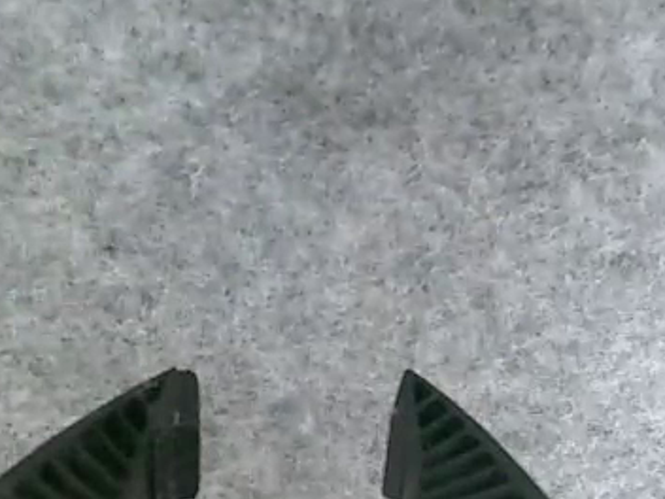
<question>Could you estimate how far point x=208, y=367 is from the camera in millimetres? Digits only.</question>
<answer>175</answer>
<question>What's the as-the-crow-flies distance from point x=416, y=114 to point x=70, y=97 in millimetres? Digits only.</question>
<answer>66</answer>
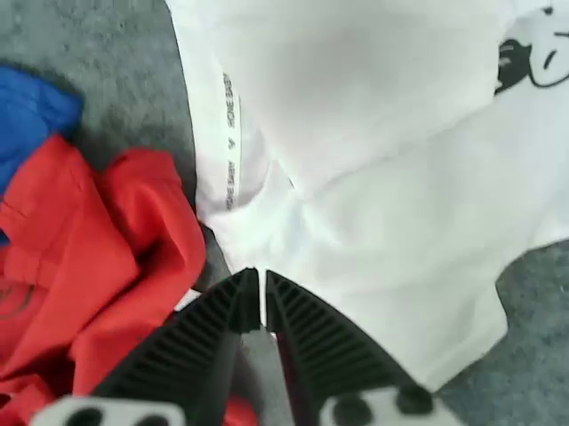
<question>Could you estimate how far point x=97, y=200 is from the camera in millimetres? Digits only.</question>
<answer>187</answer>
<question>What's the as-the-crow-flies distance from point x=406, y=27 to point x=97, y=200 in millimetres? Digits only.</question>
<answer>175</answer>
